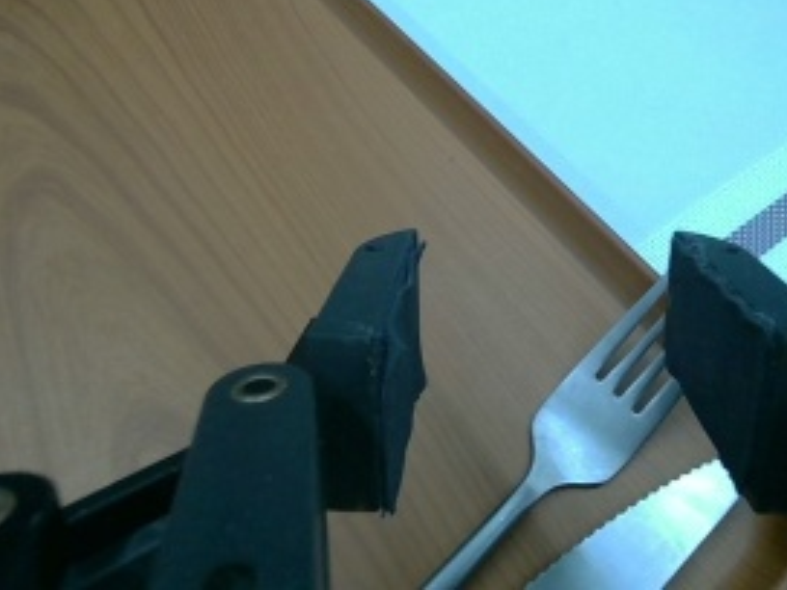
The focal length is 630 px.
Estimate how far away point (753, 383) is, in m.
0.075
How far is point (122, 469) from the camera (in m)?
0.140
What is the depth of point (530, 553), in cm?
13.6
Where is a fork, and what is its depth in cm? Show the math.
Position in the image: (591, 426)
Edges: (533, 421), (600, 481)
Span in pixels = sqrt((600 - 533)**2 + (481 - 421)**2) = 90 px
Actual span ~ 2.0 cm
Depth = focal length * actual span / span in pixels = 630 * 2.0 / 90 = 14.0 cm
